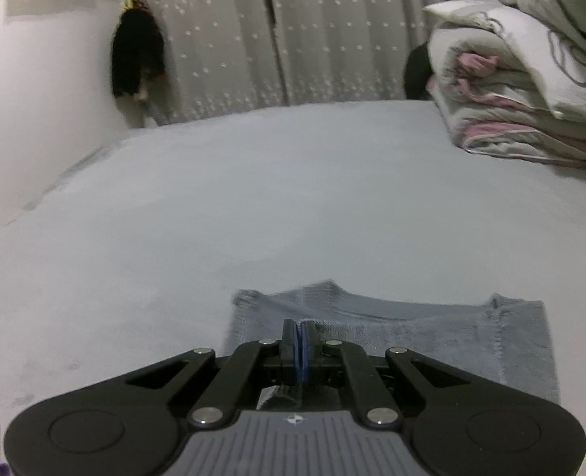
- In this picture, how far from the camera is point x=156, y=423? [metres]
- About 0.047 m.
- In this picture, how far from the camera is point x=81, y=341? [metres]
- About 0.248 m.
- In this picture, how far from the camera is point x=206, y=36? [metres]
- About 1.769 m.
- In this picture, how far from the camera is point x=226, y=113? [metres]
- About 2.101 m.
